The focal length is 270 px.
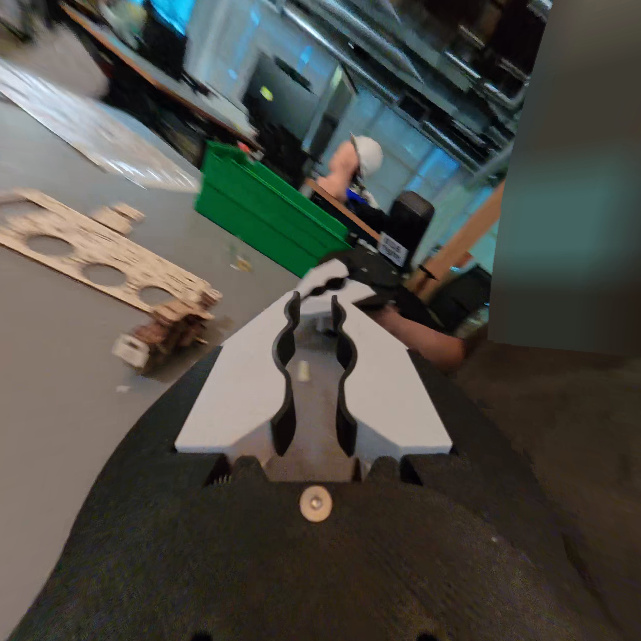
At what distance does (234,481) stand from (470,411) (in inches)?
2.44

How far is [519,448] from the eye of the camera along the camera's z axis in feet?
0.687

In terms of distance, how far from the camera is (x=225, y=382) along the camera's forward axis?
81mm

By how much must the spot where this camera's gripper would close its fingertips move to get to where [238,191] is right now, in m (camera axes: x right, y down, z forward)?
(-0.130, -0.188, 0.271)

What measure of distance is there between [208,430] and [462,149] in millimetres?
6414

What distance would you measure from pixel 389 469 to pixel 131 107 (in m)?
4.268

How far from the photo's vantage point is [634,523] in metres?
0.138

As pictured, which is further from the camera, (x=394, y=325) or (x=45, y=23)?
(x=45, y=23)

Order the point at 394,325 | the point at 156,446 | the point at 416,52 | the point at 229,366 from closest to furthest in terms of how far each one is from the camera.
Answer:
the point at 156,446, the point at 229,366, the point at 394,325, the point at 416,52

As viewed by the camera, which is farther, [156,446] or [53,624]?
[156,446]

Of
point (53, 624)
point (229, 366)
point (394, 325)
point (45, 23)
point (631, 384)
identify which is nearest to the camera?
point (53, 624)

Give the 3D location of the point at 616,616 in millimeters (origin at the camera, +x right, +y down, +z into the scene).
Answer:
(139, 139, 126)

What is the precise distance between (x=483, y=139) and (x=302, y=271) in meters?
5.542

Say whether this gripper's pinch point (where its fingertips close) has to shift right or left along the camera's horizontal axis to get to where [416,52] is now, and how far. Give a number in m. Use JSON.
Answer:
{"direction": "right", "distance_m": 1.331}

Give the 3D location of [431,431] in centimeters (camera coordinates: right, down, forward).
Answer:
(2.8, 2.8, 6.7)

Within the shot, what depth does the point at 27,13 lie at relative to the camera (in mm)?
2685

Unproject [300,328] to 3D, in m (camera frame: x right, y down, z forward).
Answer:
(-0.027, 0.010, 0.361)

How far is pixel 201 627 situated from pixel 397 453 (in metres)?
0.045

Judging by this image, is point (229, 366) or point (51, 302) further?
point (51, 302)

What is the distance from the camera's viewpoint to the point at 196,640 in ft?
0.121

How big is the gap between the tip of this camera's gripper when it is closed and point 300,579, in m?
0.124

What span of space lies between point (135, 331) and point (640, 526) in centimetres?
28.8

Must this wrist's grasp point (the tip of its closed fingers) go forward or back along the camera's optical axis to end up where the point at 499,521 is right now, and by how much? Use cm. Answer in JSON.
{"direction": "back", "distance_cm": 10.1}

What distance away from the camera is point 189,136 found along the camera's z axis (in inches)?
145.13

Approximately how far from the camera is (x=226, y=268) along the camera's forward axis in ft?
1.189

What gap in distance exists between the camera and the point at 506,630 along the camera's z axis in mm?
37

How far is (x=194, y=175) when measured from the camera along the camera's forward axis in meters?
0.582
